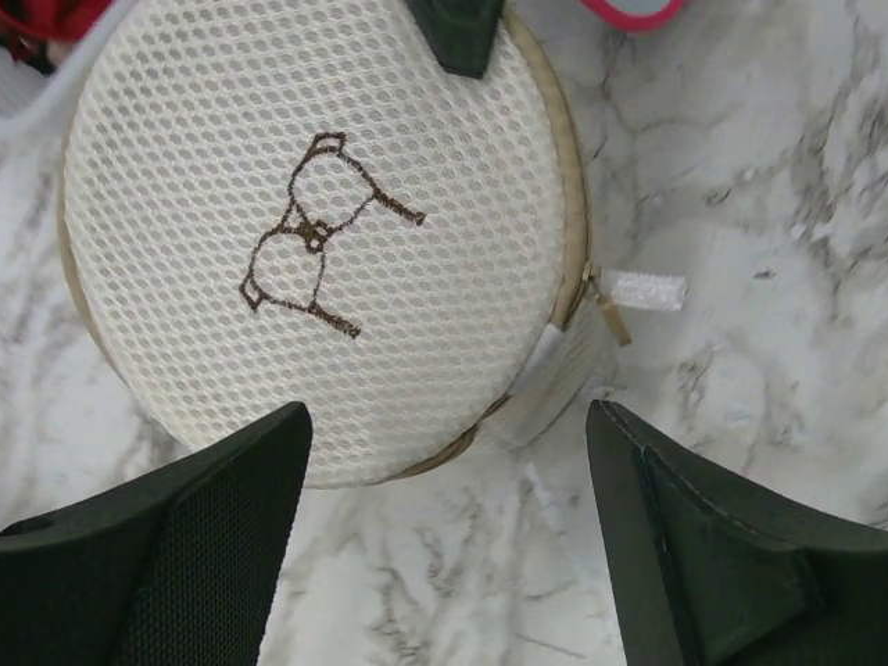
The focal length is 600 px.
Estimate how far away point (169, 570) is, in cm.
8.1
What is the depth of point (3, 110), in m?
0.362
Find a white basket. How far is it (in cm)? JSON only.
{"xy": [40, 97], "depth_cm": 33.2}
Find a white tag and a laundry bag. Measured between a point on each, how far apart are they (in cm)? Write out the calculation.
White tag: at (637, 290), depth ≈ 17.1 cm
Laundry bag: at (326, 221), depth ≈ 17.2 cm
Gap across the image ≈ 9.1 cm
Depth gap = 17.2 − 17.1 = 0.1 cm
Total distance = √(gap across the image² + depth gap²) = √(9.1² + 0.1²) = 9.1 cm
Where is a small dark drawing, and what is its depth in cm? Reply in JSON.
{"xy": [326, 165], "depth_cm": 17.0}
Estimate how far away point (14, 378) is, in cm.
43.6
